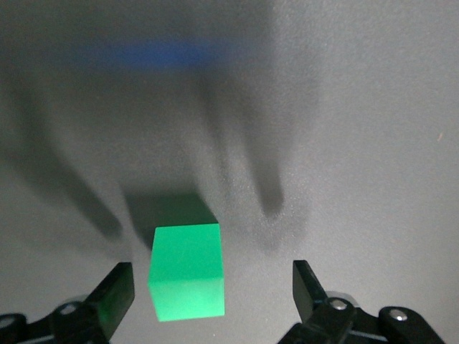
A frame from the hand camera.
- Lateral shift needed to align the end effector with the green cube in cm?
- 1 centimeter left
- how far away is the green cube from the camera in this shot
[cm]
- 13 centimeters
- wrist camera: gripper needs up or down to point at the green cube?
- up
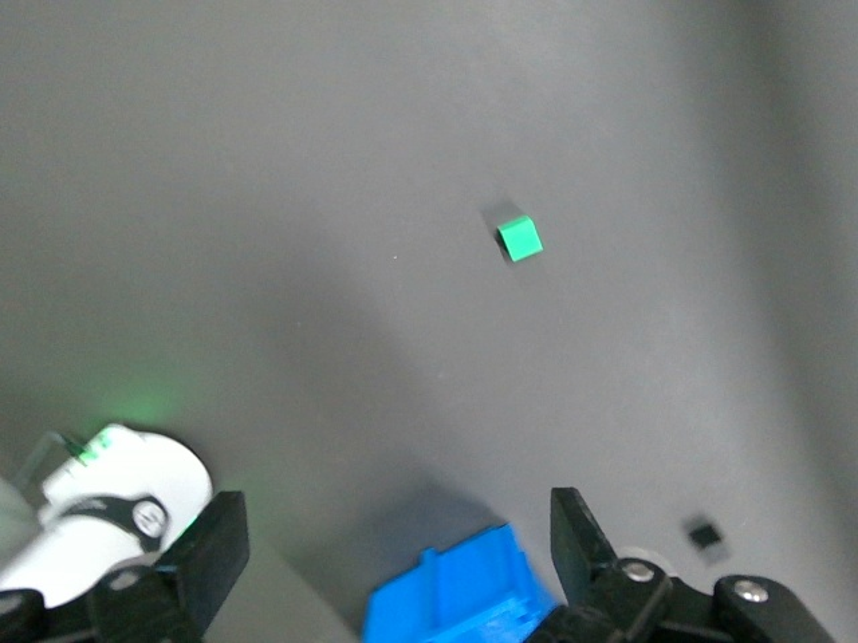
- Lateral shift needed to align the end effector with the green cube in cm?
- 10 centimeters right
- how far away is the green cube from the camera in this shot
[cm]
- 56 centimeters
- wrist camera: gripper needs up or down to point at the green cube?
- up
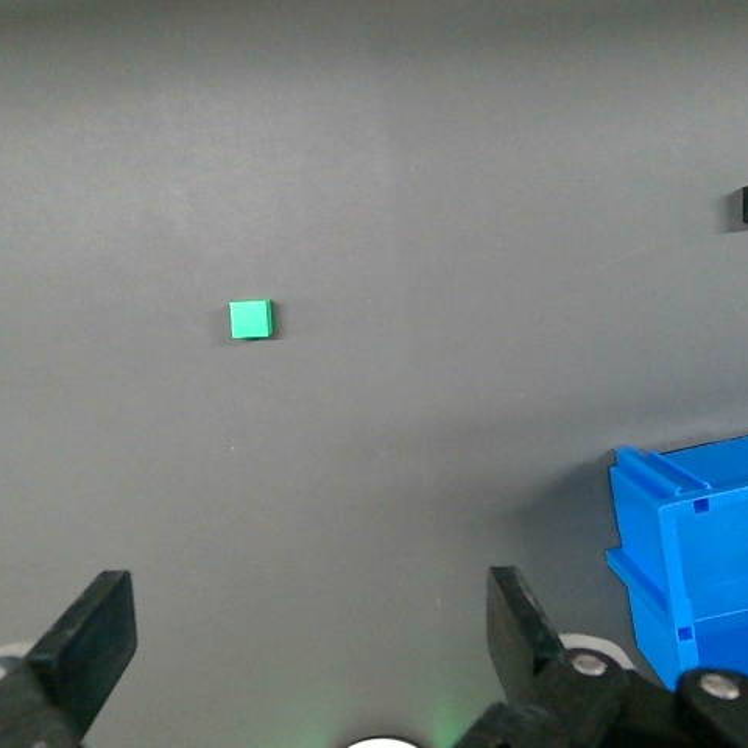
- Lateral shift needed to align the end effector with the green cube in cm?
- 8 centimeters left
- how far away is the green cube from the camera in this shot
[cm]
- 59 centimeters
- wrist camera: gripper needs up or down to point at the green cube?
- up
